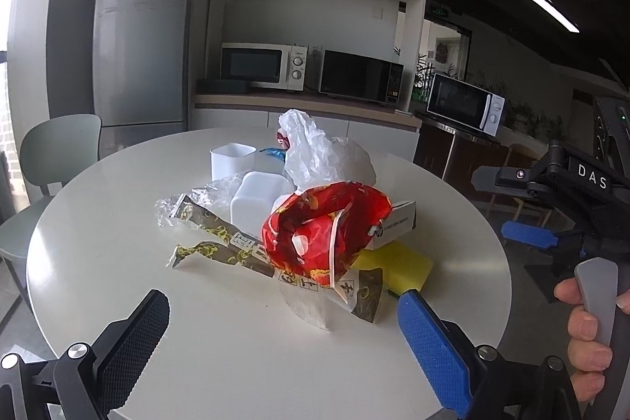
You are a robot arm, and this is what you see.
Discarding the one that sits higher in the picture, which of the red wrapper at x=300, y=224 or the white cup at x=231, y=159 is kept?
the red wrapper

Working up from the photo's lower edge, would the red wrapper be met sooner than the white cup?
yes

Does the left side of the frame lie nearer to the fridge at x=141, y=46 than the right side does?
yes

